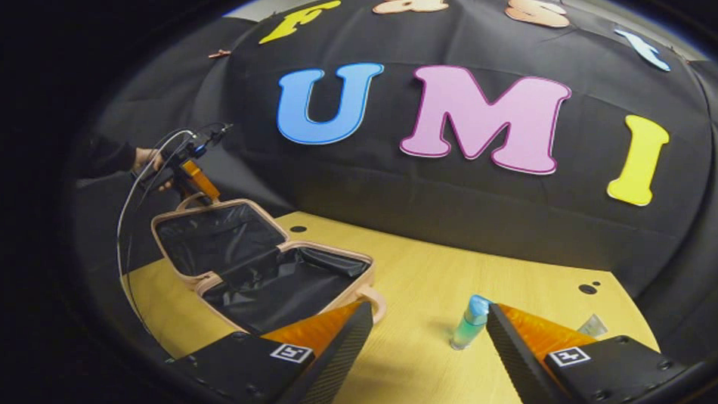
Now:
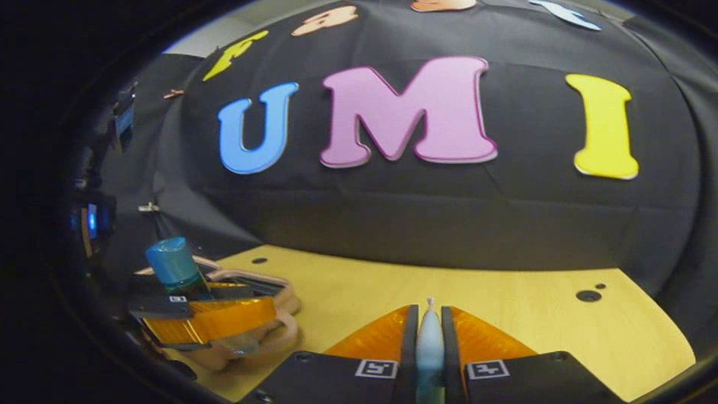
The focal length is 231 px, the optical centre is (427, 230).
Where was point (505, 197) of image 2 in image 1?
[547, 205]
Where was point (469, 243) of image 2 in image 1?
[509, 234]
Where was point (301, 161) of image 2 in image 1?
[373, 142]
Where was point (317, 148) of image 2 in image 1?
[397, 134]
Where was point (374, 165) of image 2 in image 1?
[450, 160]
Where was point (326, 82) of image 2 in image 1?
[418, 72]
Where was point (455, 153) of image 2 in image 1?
[523, 164]
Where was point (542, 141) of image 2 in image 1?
[586, 169]
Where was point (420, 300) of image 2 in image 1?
[471, 277]
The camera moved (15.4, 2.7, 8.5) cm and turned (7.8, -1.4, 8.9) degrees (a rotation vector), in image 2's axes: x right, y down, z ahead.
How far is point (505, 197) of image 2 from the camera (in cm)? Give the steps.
In image 1: (547, 205)
Lens distortion: too large to triangulate
Depth by eye ≈ 44.3 cm
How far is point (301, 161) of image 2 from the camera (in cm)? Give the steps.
In image 1: (373, 142)
Lens distortion: too large to triangulate
Depth by eye ≈ 47.4 cm
